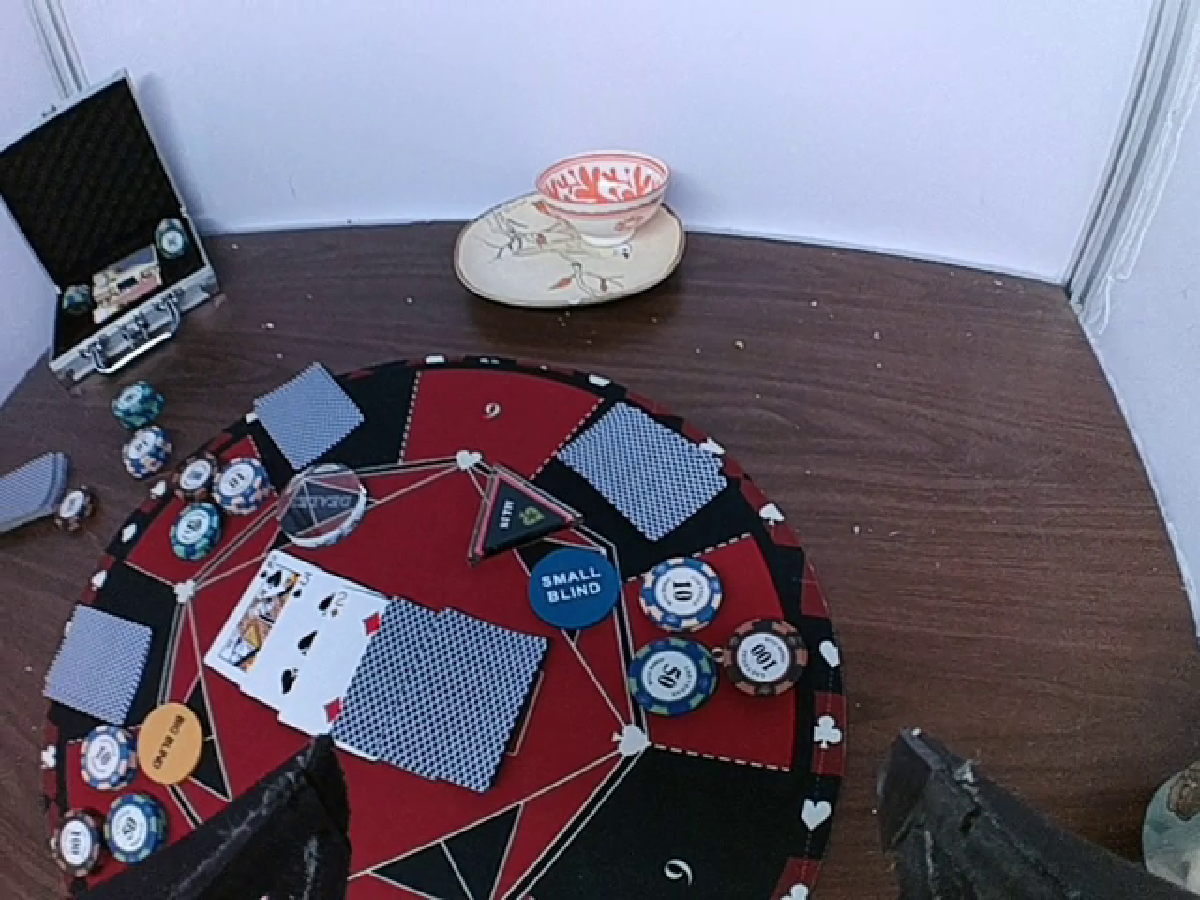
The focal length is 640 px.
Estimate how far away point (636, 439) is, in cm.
39.9
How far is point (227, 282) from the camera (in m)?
0.581
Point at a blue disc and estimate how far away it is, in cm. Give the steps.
Location: (572, 582)
Edge pixels: (527, 588), (619, 588)
Apparent size = 619 − 527 = 92 px
Actual size ≈ 4.9 cm
Depth = focal length × actual size / apparent size = 640 × 4.9 / 92 = 34.1 cm
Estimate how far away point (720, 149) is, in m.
0.529
